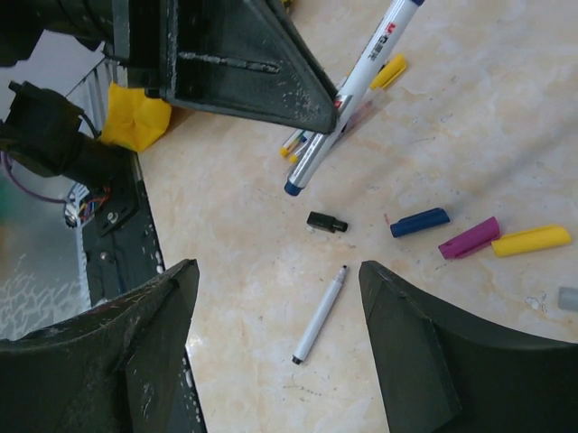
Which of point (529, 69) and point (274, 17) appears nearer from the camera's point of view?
point (274, 17)

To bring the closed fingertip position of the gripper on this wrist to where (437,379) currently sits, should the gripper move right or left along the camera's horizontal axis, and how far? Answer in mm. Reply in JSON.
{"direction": "right", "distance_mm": 36}

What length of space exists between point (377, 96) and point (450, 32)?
85 millimetres

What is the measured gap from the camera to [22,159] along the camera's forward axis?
1.299 ft

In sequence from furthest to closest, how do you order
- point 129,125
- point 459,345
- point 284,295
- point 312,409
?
point 129,125 > point 284,295 > point 312,409 > point 459,345

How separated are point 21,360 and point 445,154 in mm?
291

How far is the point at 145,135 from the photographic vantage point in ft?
1.58

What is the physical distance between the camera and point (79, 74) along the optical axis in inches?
26.76

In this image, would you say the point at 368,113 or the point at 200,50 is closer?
the point at 200,50

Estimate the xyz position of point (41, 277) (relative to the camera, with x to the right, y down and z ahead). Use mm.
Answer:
(-353, 82, 498)

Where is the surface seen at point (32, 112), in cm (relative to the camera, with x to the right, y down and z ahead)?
(-28.4, -11.9, 38.6)

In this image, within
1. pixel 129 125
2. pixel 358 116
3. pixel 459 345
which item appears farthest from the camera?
pixel 129 125

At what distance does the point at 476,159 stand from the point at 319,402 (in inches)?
8.56

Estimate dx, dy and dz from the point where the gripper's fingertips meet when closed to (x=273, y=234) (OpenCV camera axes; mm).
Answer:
(-11, -6, 185)

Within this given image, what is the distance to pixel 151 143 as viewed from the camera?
1.604 ft

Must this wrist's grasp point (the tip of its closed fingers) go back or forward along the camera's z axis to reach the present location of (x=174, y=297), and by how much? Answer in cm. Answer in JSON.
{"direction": "back", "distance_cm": 3.2}

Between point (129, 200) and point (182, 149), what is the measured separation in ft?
0.31

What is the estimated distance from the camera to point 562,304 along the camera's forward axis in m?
0.21

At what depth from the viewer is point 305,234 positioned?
0.32 metres

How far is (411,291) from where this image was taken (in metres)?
0.11

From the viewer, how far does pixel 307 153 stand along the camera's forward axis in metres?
0.17

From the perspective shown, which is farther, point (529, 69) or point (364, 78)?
point (529, 69)

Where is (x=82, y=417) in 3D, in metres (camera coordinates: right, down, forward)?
(-0.039, 0.037, 0.065)

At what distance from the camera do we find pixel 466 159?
0.886 feet

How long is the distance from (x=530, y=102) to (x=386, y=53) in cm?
18.5

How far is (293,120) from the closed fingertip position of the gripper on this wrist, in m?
0.07

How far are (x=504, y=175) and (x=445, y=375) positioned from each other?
22.7cm
